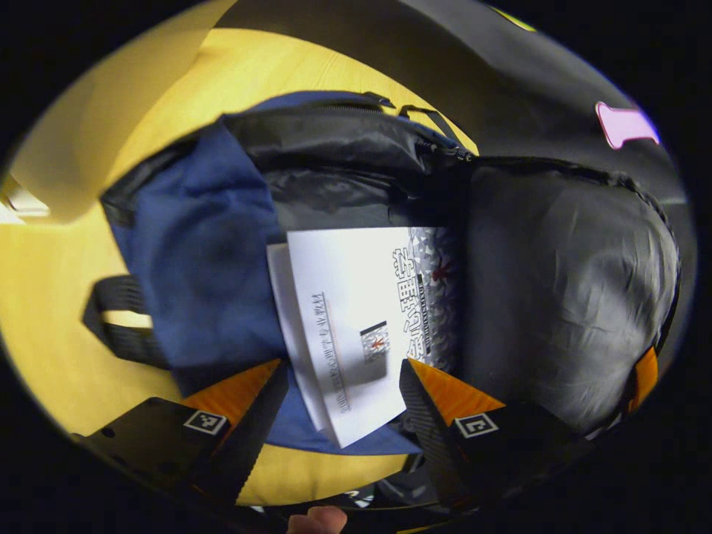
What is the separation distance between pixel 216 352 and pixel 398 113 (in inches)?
14.81

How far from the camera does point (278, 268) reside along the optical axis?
0.123 meters

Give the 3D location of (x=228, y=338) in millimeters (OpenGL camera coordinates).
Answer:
(-72, -46, -112)

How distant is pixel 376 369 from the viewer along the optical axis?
0.473ft

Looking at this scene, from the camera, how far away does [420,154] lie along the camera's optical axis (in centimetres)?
15.0

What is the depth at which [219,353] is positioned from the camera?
109 mm

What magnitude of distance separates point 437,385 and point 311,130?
0.577 feet

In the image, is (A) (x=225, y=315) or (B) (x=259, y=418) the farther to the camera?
(A) (x=225, y=315)

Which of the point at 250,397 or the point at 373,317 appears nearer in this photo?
the point at 250,397

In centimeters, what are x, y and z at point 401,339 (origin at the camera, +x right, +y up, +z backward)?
(3.3, -5.8, -15.7)

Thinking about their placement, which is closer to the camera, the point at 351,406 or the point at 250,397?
the point at 250,397

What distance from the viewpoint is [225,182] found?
0.344ft

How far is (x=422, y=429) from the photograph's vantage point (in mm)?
84

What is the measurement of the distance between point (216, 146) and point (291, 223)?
0.236 feet

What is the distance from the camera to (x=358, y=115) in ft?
0.400

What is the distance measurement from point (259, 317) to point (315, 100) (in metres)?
0.217

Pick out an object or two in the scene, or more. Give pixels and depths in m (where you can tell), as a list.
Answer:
- black strap [117, 292]
- blue schoolbag [197, 252]: 0.105 m
- wooden table [41, 311]

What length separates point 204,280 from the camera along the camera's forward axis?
10.6 cm
